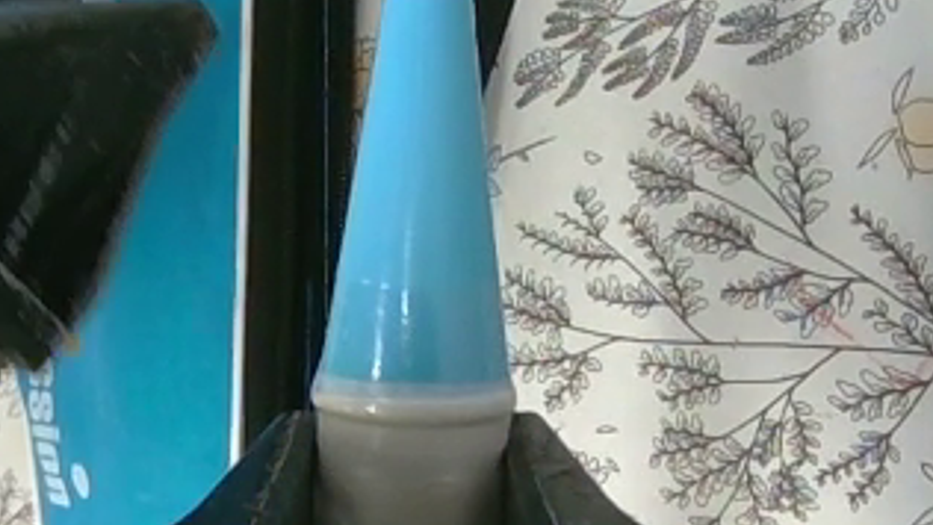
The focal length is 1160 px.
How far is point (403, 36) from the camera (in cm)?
12.0
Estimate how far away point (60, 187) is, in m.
0.22
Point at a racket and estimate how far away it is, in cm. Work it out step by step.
Position in the image: (411, 317)
Edges: (333, 285), (496, 287)
Apparent span = √((496 - 333)² + (287 - 285)²) = 163 px
Actual span ≈ 1.8 cm
Distance = focal length · actual span / apparent span = 1160 · 1.8 / 163 = 12.8 cm
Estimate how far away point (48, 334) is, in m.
0.21
